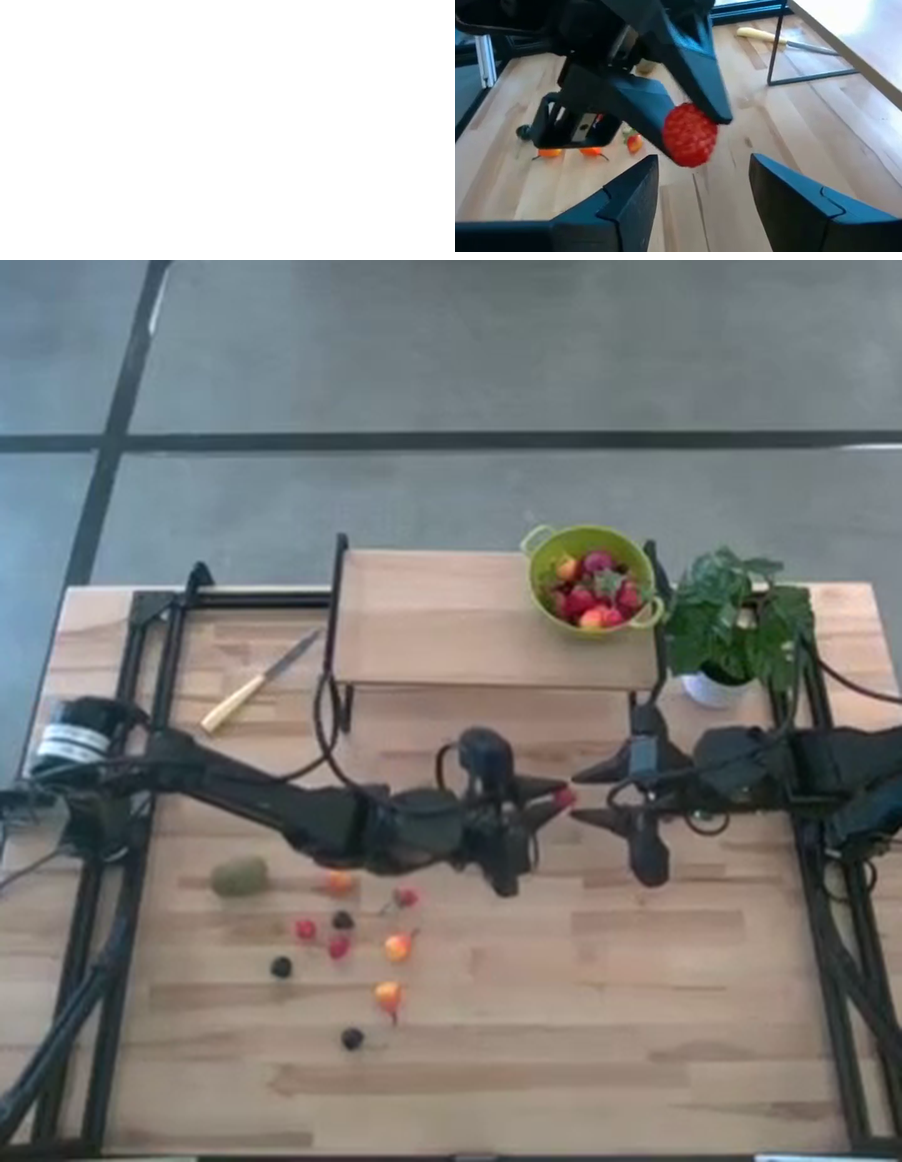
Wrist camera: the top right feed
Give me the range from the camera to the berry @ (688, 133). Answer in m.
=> 0.095 metres.
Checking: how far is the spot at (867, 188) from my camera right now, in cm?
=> 29.1 centimetres.
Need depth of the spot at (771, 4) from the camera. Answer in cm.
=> 63.4 centimetres.
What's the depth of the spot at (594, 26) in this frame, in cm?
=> 13.9 centimetres.
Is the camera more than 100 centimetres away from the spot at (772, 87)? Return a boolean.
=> False
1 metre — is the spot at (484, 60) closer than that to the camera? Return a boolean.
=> True
